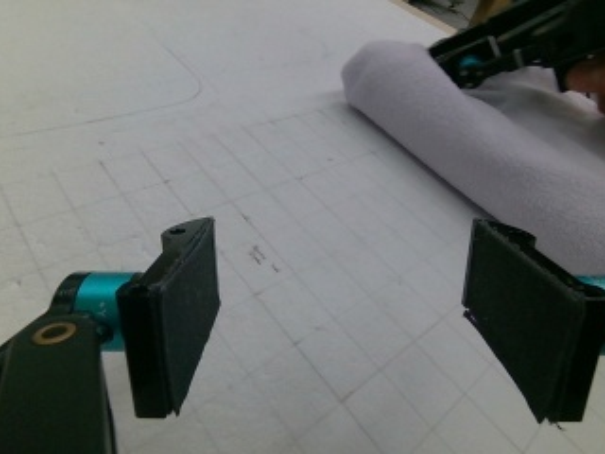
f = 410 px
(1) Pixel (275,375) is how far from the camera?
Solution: I'd say 13.4 centimeters.
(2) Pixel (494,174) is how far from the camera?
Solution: I'd say 21.0 centimeters.
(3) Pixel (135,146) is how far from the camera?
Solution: I'd say 19.9 centimeters.
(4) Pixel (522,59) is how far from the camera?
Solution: I'd say 24.9 centimeters.
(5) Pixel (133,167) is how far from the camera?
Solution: I'd say 18.8 centimeters.
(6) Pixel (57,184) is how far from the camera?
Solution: I'd say 17.0 centimeters.
